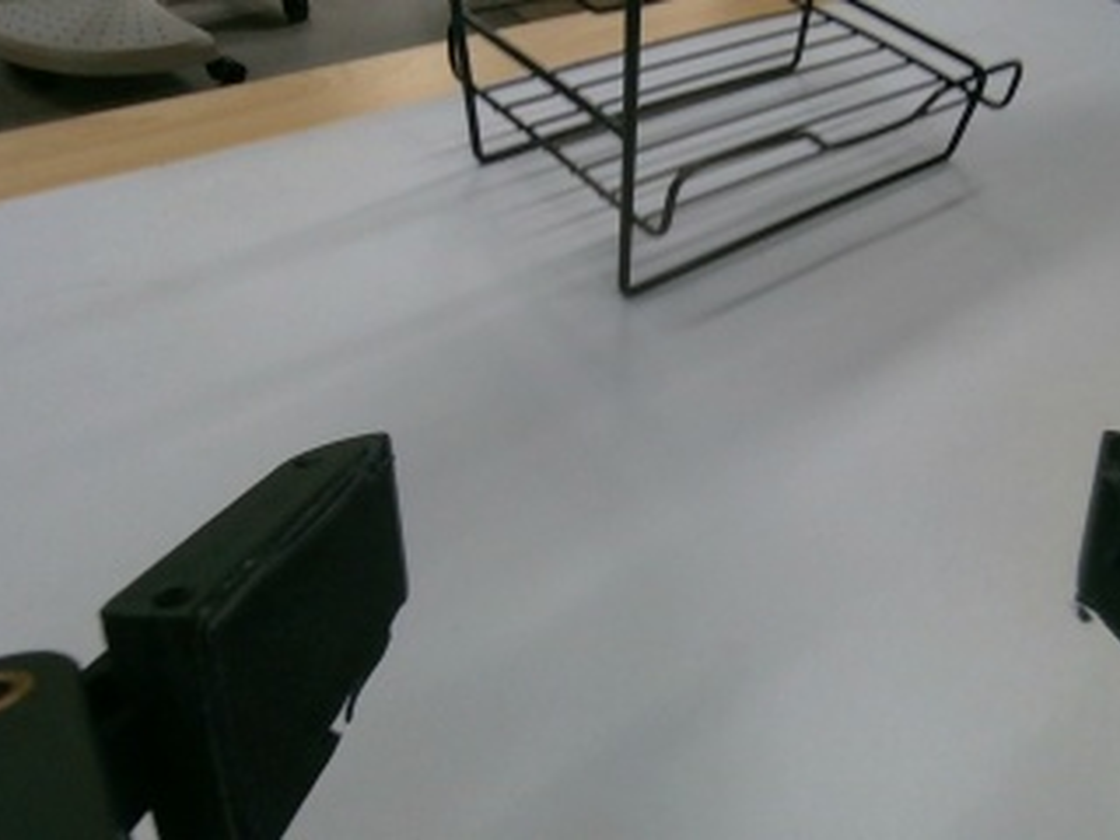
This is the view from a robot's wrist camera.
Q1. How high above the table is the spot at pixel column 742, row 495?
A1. It's 0.0 in up.

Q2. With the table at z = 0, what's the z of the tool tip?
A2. I'd estimate 3.6 in.

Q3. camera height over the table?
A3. It's 7.1 in up.

